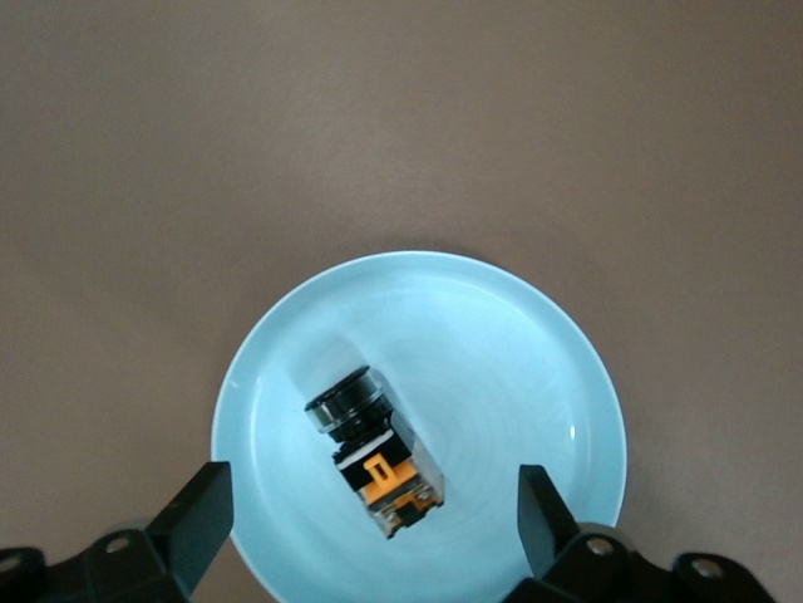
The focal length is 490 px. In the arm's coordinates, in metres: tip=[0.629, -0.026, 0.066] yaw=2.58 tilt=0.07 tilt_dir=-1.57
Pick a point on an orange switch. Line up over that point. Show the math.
Orange switch: at (373, 449)
Going straight down, the gripper lands at: (384, 453)
Offset right in the picture ≈ -0.004 m
Offset up in the picture ≈ 0.003 m
Picture right, in the arm's axes = (cos(yaw), sin(yaw)) = (cos(2.58), sin(2.58)) = (-0.846, 0.533)
Picture up, in the arm's axes = (-sin(yaw), cos(yaw)) = (-0.533, -0.846)
Move = offset right × picture right + offset up × picture up = -0.004 × (-0.846, 0.533) + 0.003 × (-0.533, -0.846) = (0.002, -0.005) m
New position = tip + move = (0.629, -0.026) + (0.002, -0.005) = (0.631, -0.031) m
Distance to move = √(0.002² + (-0.005)²) = 0.005 m
Lined up before moving (within 0.02 m)? 0.005 < 0.02, so yes
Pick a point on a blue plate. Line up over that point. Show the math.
Blue plate: at (527, 366)
Going straight down, the gripper lands at: (384, 453)
Offset right in the picture ≈ 0.065 m
Offset up in the picture ≈ 0.032 m
Picture right, in the arm's axes = (cos(yaw), sin(yaw)) = (cos(2.58), sin(2.58)) = (-0.846, 0.533)
Picture up, in the arm's axes = (-sin(yaw), cos(yaw)) = (-0.533, -0.846)
Move = offset right × picture right + offset up × picture up = 0.065 × (-0.846, 0.533) + 0.032 × (-0.533, -0.846) = (-0.072, 0.008) m
New position = tip + move = (0.629, -0.026) + (-0.072, 0.008) = (0.557, -0.018) m
Distance to move = √((-0.072)² + 0.008²) = 0.072 m
Lined up before moving (within 0.02 m)? 0.072 ≥ 0.02, so no
